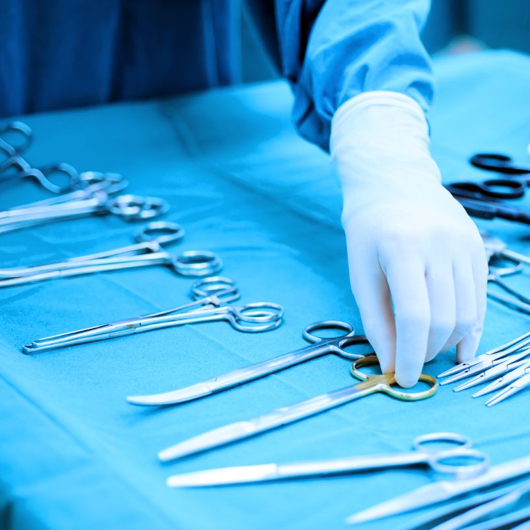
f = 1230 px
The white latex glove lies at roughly 73.3 centimetres from the camera.
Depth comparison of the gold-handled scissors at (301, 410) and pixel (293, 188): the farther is pixel (293, 188).
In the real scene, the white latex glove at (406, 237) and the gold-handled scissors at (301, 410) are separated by 12.4 centimetres, point to point.
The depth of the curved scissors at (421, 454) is 64.8 centimetres.
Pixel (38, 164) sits 104.0 centimetres from the camera.
